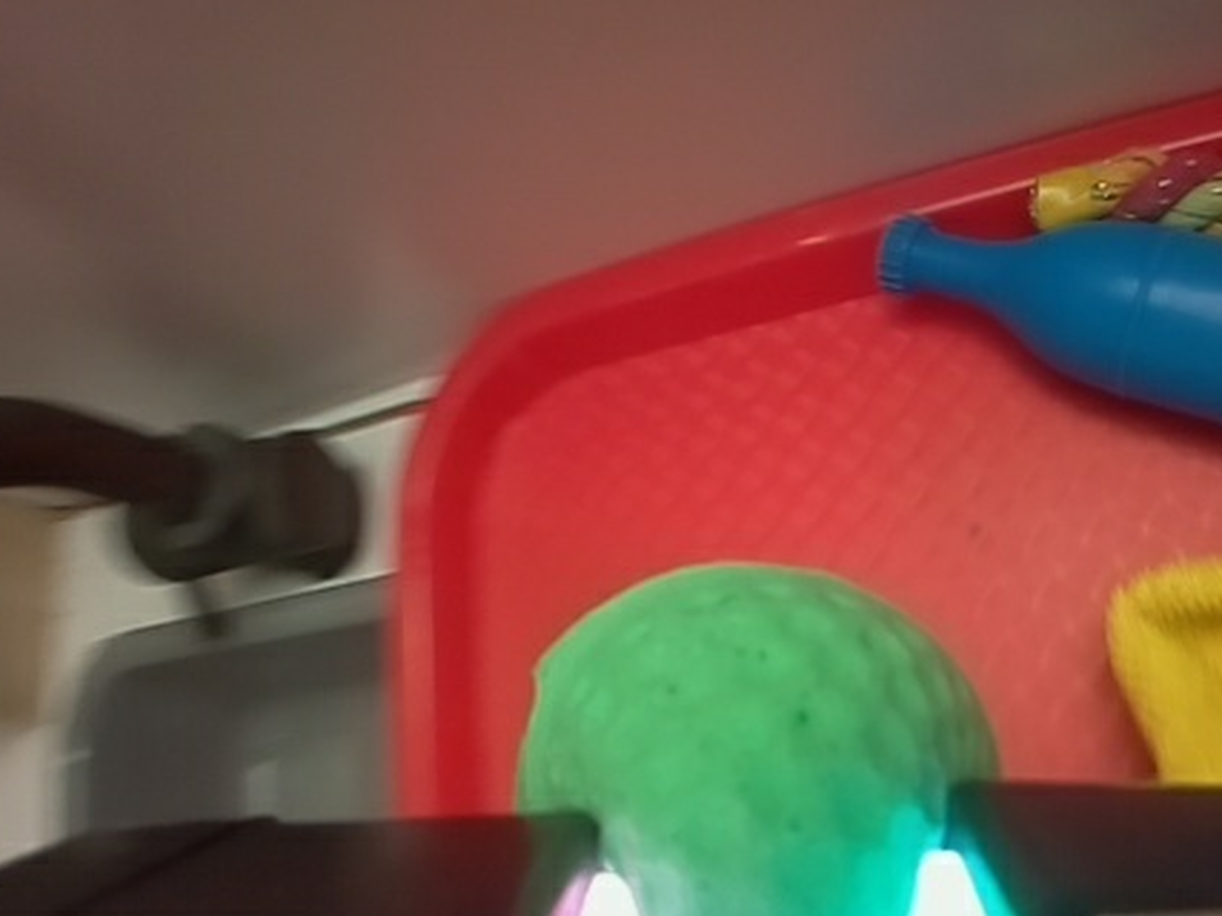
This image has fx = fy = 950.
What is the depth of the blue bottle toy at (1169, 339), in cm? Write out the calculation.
Physical span ≈ 3.0 cm
Opposite edges: (1154, 401), (1195, 237)
Apparent span = √((1195 − 1154)² + (401 − 237)²) = 169 px
Distance = focal length × physical span / apparent span = 950 × 3.0 / 169 = 16.9 cm
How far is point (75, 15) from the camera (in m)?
0.150
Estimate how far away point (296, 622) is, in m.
0.266
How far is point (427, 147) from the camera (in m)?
0.187
